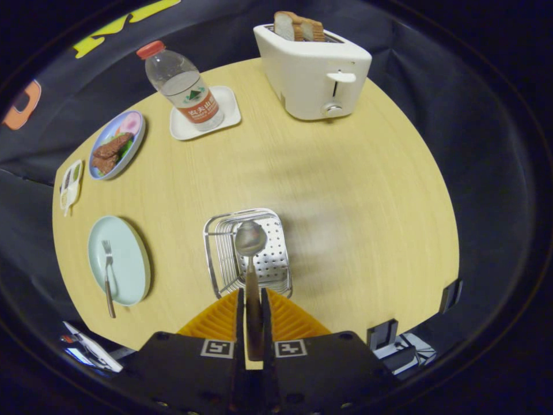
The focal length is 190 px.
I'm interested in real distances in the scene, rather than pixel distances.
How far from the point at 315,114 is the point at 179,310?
1.450 feet

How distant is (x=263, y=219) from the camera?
257 mm

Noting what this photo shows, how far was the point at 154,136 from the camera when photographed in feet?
0.995

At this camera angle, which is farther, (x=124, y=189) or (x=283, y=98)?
(x=124, y=189)

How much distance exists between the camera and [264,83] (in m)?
0.308

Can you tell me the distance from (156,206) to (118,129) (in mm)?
306

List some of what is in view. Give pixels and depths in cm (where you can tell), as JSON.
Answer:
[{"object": "water bottle", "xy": [181, 86]}, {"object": "metal spoon", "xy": [250, 239]}, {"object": "pale blue plate", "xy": [129, 259], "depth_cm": 25.1}, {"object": "fork", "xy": [107, 284], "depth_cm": 22.7}, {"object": "wire cutlery holder", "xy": [218, 253]}, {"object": "white toaster", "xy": [314, 72]}]

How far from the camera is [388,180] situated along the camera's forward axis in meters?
0.262

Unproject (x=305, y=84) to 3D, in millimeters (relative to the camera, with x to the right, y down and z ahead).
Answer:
(44, -184, 188)

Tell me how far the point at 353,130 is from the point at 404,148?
0.113 meters

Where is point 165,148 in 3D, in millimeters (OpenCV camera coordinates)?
(-210, -133, 295)

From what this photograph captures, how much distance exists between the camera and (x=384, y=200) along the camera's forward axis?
0.837 ft

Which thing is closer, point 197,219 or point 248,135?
point 197,219

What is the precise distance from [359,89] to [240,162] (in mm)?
236

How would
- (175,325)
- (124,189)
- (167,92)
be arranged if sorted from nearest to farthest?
1. (167,92)
2. (175,325)
3. (124,189)

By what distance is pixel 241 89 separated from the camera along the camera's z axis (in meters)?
0.308

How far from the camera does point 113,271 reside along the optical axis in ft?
0.816

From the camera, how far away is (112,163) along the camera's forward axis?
0.268 m
